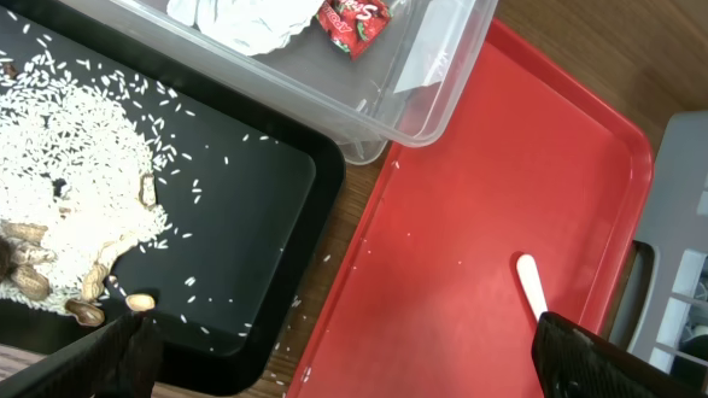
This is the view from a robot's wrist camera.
Input: What's the range from the camera to the spot at (647, 224)?
Output: about 17.2 inches
Input: Need depth of the spot at (688, 198) from the camera.
Output: about 16.3 inches
Input: Nearer to camera: the spot at (343, 199), or the spot at (503, 327)?
Output: the spot at (343, 199)
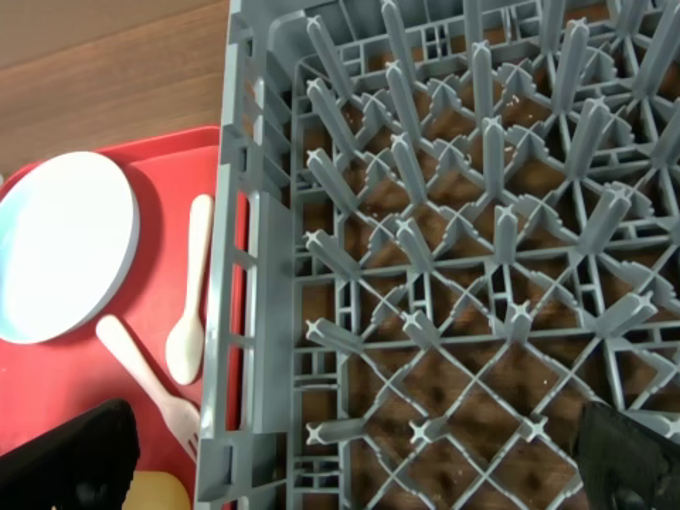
Input: What's the range from the camera to the spot at (670, 23)?
Output: about 9.8 inches
Input: Need depth of the spot at (68, 140) from the camera.
Output: about 19.7 inches
Input: Nearer to camera: the spot at (148, 378), or the spot at (588, 329)?
Output: the spot at (588, 329)
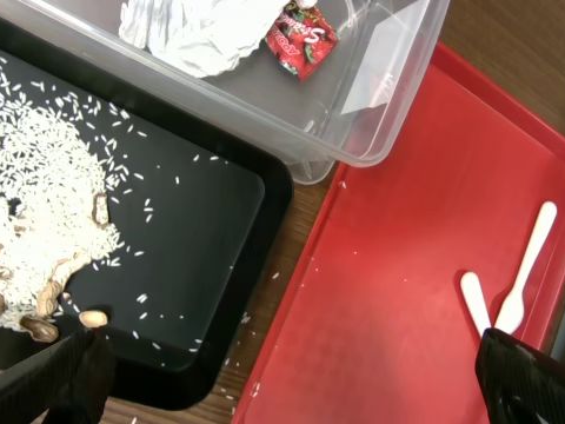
Input: What's the range from the camera to the spot at (418, 370)?
Output: about 14.2 inches
Input: Need depth of the spot at (47, 137) from the camera.
Output: about 10.2 inches
